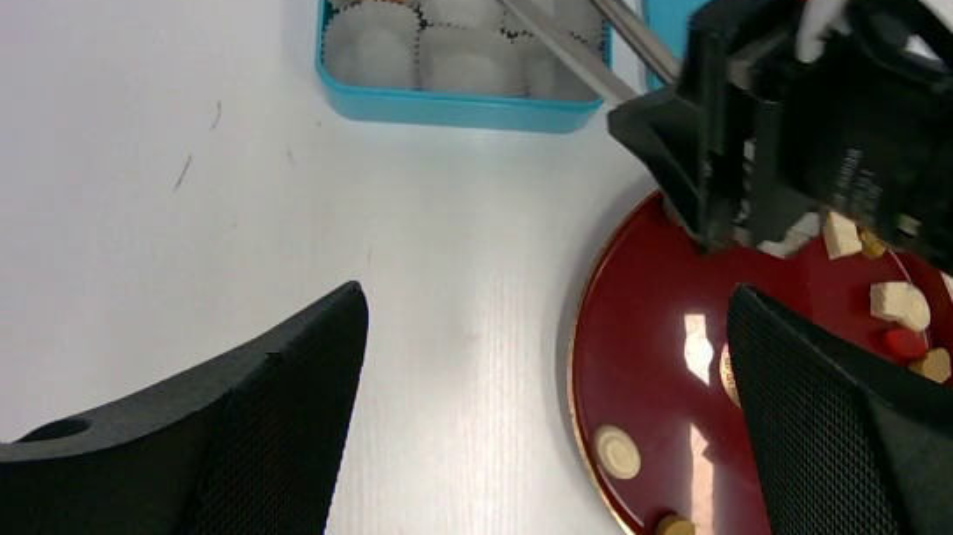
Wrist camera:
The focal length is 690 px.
Along the gripper's axis, how far is the red plate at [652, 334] ahead of the jaws? Roughly is fine.
Answer:
16 centimeters
Distance from the jaw tips to the teal box at [358, 102] along the approach axis? Roughly is fine.
Answer:
25 centimeters
From the wrist camera, does the teal box at [358, 102] show up left or right of the gripper?
Answer:
left
How far does the red plate sit to either side of the jaws? Roughly is fine.
Answer:
right: 7 centimeters
